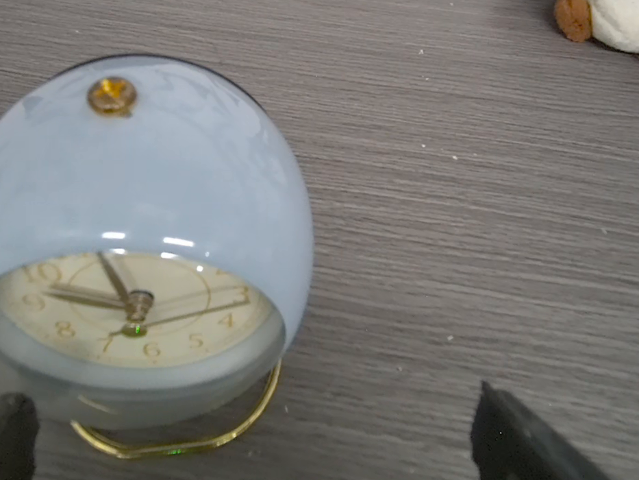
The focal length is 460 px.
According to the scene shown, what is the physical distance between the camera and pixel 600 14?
10.77 inches

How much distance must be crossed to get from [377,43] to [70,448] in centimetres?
23.6

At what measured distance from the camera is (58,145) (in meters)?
0.08

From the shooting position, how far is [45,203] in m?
0.08

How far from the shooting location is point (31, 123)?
0.272 feet

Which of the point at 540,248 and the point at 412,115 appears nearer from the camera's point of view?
the point at 540,248

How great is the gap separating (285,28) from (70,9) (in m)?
0.13

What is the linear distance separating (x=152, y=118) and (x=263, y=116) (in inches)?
1.30

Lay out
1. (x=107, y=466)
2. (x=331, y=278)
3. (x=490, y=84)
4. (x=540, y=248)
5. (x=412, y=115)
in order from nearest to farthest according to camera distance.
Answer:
(x=107, y=466), (x=331, y=278), (x=540, y=248), (x=412, y=115), (x=490, y=84)

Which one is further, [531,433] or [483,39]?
[483,39]

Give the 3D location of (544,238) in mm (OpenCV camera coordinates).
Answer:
(94, -3, 216)

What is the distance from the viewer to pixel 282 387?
167 mm

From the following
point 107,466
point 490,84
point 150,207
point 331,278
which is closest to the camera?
point 150,207

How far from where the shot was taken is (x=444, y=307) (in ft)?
0.63

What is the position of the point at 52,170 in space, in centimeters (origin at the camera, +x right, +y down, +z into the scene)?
(-5.0, -1.2, 7.9)

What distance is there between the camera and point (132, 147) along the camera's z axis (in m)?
0.08

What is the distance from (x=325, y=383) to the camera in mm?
170

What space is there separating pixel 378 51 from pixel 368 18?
0.097ft

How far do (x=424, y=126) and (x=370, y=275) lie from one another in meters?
0.09

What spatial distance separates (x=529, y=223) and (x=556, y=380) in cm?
6.3

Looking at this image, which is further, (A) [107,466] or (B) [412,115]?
(B) [412,115]

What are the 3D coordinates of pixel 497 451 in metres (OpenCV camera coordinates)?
(0.033, 0.036, 0.101)

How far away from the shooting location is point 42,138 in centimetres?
8.0
